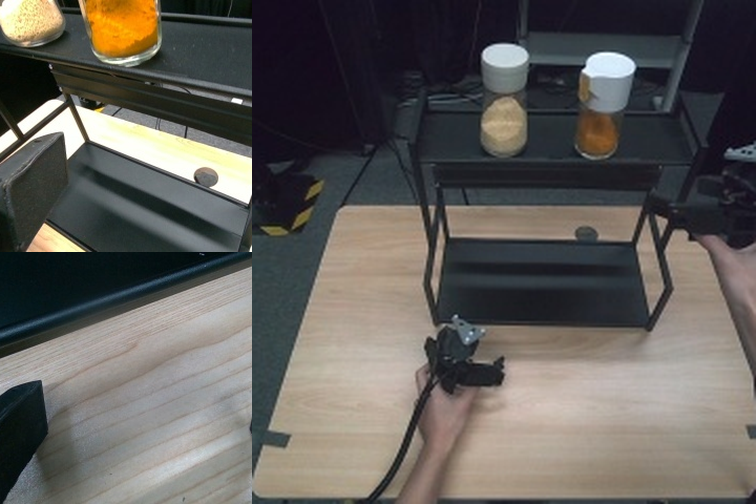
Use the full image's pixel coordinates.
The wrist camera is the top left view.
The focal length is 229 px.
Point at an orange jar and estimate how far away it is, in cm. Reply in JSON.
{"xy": [121, 28], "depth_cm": 16.1}
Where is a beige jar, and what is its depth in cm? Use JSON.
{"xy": [28, 18], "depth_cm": 22.2}
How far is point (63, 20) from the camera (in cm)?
25.1
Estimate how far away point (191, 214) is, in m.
0.382
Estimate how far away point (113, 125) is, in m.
0.596
